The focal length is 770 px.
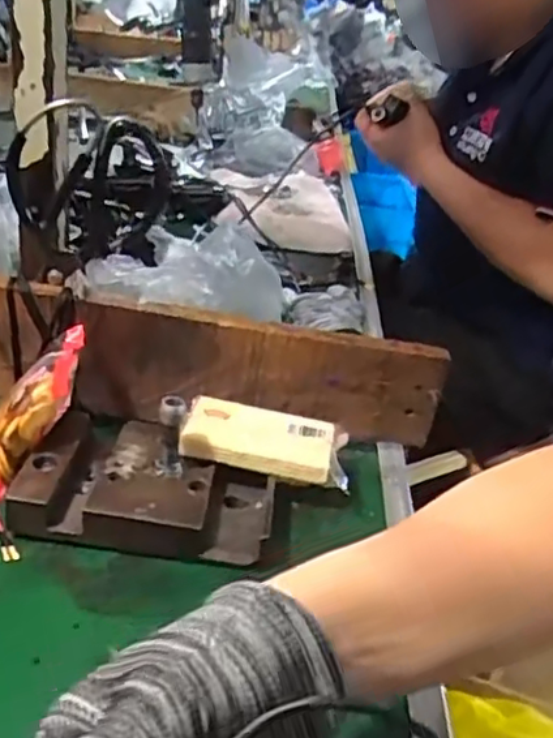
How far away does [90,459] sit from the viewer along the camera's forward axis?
502 mm

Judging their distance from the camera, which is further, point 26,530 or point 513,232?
point 513,232

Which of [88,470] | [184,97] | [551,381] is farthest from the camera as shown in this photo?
[184,97]

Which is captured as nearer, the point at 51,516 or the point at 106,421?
the point at 51,516

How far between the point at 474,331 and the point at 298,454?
49.1 cm

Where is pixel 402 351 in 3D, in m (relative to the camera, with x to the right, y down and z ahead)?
(0.083, -0.012, 0.516)

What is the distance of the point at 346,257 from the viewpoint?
37.81 inches

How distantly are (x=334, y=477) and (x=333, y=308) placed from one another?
0.956ft

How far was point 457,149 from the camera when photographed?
2.919 ft

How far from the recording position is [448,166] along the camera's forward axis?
852 millimetres

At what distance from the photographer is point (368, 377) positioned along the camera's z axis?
20.68 inches

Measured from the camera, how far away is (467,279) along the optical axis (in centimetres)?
96.8

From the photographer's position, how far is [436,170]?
33.97 inches

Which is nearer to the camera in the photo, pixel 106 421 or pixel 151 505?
pixel 151 505

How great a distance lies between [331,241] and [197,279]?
0.52 meters

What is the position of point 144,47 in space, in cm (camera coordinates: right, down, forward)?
(-41.8, -101.2, 241.7)

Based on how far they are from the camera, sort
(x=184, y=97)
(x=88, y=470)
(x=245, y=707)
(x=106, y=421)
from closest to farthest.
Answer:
(x=245, y=707), (x=88, y=470), (x=106, y=421), (x=184, y=97)

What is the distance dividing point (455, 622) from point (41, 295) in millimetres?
342

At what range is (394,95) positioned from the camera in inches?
34.65

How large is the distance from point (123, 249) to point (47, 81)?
114 mm

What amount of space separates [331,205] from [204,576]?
2.811ft

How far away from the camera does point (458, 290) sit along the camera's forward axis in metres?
0.96

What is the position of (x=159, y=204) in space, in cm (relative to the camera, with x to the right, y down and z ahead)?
(-15.3, -21.5, 100.2)
